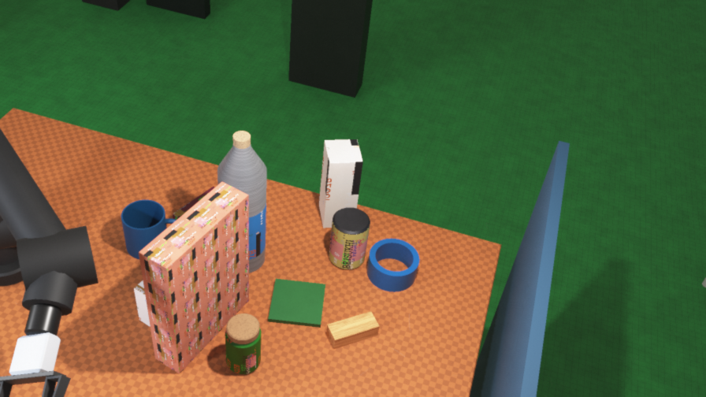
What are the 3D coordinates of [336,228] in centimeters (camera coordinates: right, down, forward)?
(-3.3, 5.8, 140.0)

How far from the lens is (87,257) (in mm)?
1018

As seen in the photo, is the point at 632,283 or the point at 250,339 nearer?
the point at 250,339

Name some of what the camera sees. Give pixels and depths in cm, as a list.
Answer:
- tile (297, 302): 138.0 cm
- box (197, 275): 115.8 cm

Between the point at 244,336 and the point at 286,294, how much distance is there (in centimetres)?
20.4

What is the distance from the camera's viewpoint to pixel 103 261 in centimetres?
141.9

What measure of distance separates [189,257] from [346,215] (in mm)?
393

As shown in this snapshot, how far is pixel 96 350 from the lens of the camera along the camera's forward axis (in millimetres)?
1274

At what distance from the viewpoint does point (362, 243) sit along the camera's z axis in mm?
1419

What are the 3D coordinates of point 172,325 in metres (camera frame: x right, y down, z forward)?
(-0.288, 0.203, 1.162)

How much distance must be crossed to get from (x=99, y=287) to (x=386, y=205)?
4.821 feet

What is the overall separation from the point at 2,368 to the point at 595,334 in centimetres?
178.7

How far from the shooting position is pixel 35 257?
1.00 metres

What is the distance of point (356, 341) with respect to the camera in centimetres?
133.7

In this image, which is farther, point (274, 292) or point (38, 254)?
point (274, 292)

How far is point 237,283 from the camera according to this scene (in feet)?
4.29

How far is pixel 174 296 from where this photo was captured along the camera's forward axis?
3.683 feet

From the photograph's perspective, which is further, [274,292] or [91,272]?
[274,292]
